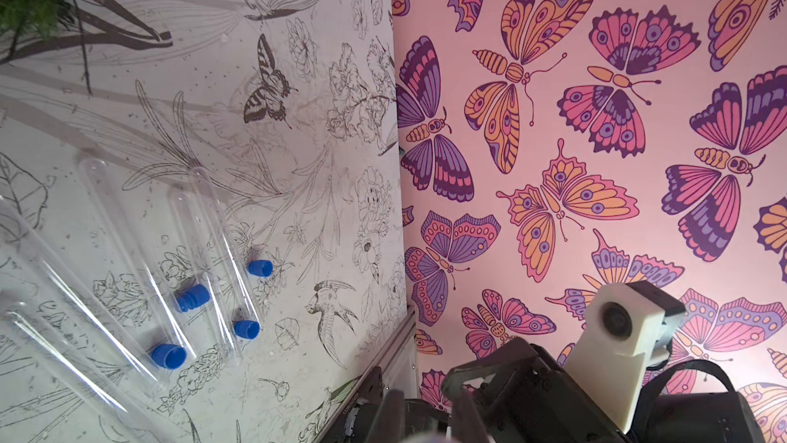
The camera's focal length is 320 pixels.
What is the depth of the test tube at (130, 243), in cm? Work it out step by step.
Actual size ≈ 13.5 cm
Edge pixels: (96, 158), (171, 346)
Size in the image = sqrt((171 - 96)^2 + (346 - 158)^2) = 202 px
Distance = focal length * actual size / size in the image = 320 * 13.5 / 202 = 21.4 cm
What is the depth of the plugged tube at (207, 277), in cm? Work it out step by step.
Actual size ≈ 15.2 cm
Edge pixels: (182, 190), (231, 361)
Size in the image = sqrt((231 - 182)^2 + (361 - 190)^2) = 178 px
Distance = focal length * actual size / size in the image = 320 * 15.2 / 178 = 27.3 cm
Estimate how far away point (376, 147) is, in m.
0.584
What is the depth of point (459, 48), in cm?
63.8
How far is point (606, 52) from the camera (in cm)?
56.8
